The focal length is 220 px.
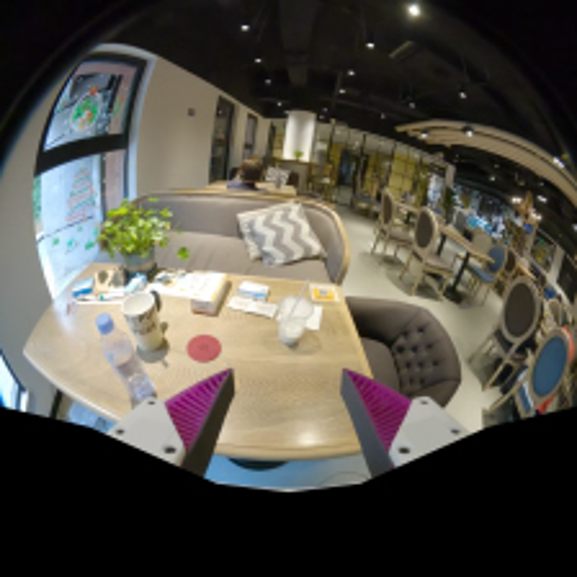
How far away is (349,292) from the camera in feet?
7.430

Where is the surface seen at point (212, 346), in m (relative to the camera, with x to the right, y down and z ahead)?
(-0.197, 0.151, 0.537)

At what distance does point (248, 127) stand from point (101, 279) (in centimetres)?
567.5

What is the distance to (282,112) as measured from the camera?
14.661 ft

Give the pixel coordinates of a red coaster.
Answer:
(202, 346)

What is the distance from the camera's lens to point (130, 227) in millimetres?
619

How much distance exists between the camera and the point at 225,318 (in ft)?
2.077

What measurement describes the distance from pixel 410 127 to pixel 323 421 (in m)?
5.461

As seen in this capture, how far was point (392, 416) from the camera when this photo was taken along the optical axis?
84mm

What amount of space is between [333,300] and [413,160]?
657.5cm

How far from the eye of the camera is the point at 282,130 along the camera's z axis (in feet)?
16.945

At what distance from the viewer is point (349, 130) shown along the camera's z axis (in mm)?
4856

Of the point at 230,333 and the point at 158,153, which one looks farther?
the point at 158,153

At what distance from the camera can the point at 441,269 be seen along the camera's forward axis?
2103 millimetres

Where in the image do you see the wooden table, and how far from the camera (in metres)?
(245, 387), 0.454 metres

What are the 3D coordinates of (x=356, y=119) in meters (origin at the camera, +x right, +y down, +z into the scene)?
(1.689, -4.233, 4.301)

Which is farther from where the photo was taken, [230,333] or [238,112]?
[238,112]

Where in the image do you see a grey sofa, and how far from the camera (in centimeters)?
(271, 240), 140.3 centimeters

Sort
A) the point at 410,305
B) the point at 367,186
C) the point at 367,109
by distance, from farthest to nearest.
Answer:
the point at 367,186 > the point at 367,109 > the point at 410,305

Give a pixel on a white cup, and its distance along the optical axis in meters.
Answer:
[294,323], 0.539 meters

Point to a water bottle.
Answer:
(119,359)

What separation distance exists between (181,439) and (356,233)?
4391mm
